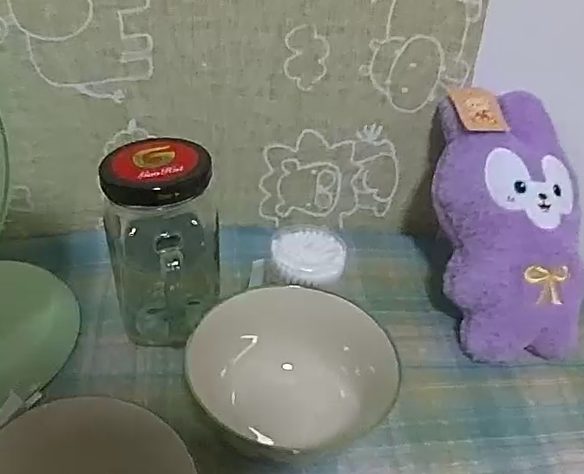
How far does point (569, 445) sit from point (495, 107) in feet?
0.885

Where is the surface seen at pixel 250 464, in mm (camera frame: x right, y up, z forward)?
(-24, -142, 314)

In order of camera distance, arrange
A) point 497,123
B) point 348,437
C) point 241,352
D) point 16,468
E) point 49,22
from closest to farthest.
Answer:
point 16,468 < point 348,437 < point 241,352 < point 49,22 < point 497,123

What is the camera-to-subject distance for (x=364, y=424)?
0.285 meters

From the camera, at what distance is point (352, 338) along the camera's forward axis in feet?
1.097

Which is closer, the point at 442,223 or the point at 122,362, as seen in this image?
the point at 122,362

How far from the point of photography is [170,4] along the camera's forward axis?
0.372m

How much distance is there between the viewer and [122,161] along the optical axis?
333 mm

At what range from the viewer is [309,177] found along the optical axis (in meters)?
0.480

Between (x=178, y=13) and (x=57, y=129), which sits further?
(x=57, y=129)

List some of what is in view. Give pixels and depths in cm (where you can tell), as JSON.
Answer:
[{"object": "glass jar", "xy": [162, 249]}, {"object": "purple plush rabbit", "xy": [509, 240], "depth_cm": 38.8}]

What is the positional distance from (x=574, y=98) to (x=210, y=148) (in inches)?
13.49

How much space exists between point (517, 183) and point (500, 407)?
0.171 m

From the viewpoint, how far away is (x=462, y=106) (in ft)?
1.356

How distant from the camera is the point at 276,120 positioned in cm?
44.4

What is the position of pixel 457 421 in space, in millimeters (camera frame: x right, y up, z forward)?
(123, -125, 358)

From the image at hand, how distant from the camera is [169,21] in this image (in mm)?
380

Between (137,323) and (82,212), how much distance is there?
15.4cm
